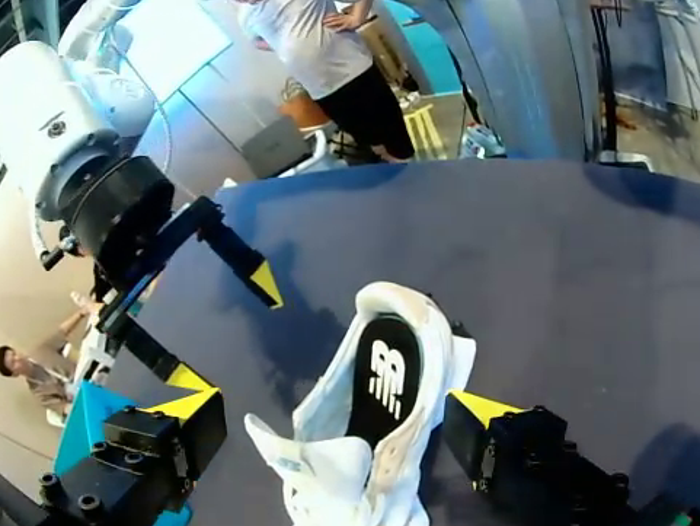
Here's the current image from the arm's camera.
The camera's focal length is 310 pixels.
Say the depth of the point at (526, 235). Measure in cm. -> 30.2 centimetres
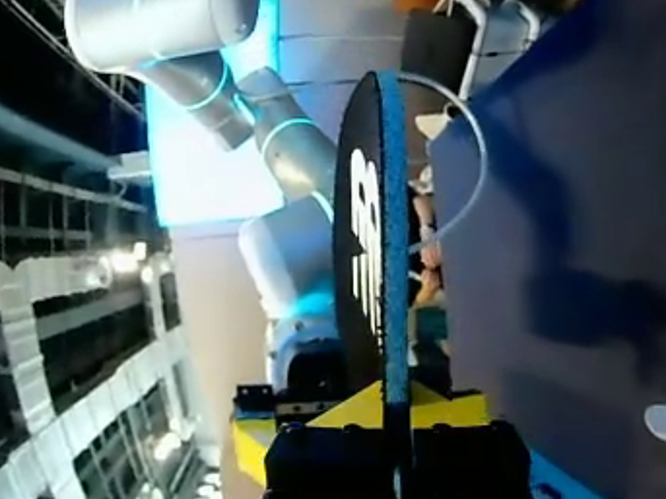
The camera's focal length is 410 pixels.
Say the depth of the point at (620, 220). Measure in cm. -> 36.4 centimetres
